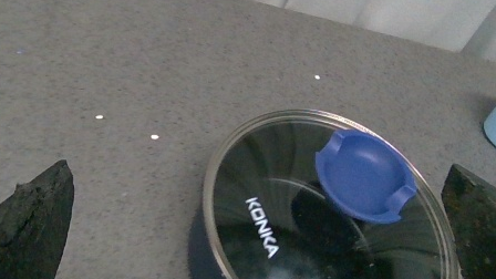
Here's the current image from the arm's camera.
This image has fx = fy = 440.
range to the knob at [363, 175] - 26 cm.
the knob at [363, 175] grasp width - 6 cm.
